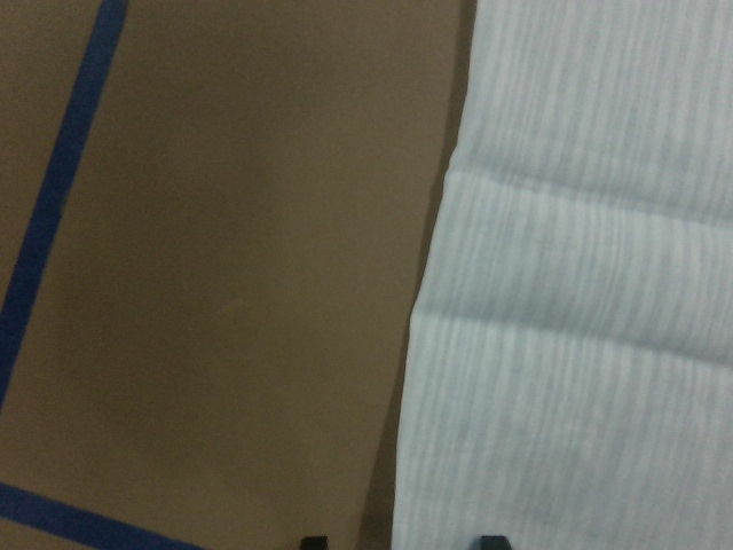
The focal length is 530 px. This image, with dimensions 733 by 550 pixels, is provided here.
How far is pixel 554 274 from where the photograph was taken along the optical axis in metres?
0.157

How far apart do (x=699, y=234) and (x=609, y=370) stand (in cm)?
4.9

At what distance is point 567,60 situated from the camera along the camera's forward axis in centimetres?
16.4

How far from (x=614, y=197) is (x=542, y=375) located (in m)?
0.057

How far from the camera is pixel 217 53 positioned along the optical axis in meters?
0.171

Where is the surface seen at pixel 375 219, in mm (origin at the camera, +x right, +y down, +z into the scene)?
(2, -18, 163)

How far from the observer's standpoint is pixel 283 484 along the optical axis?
158 mm

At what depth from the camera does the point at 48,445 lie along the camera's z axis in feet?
0.533

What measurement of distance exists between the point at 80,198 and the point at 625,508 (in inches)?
7.42

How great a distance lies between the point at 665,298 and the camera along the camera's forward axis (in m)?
0.155

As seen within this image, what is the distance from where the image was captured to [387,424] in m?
0.158

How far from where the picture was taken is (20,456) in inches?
6.41

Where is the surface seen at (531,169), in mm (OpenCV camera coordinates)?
(50, -33, 161)

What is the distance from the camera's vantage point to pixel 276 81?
0.555 ft

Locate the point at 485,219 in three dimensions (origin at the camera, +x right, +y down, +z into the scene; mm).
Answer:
(35, -18, 160)

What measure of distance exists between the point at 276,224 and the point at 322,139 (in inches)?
1.19

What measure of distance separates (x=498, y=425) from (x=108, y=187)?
14.0cm

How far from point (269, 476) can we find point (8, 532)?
0.082m
